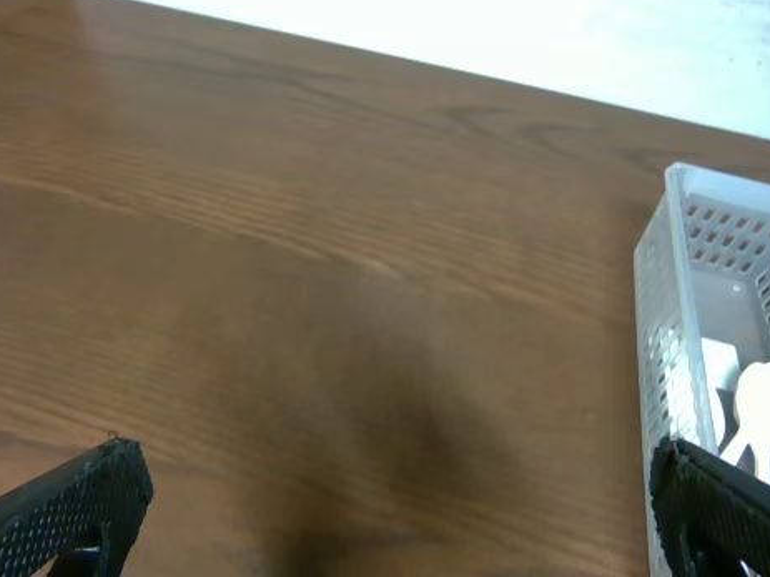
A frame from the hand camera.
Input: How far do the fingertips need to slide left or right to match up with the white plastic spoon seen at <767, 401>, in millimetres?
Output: 252 mm to the right
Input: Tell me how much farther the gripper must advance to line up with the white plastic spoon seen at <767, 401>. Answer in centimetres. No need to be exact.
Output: 22 cm
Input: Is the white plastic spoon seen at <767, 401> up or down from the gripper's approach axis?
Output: down
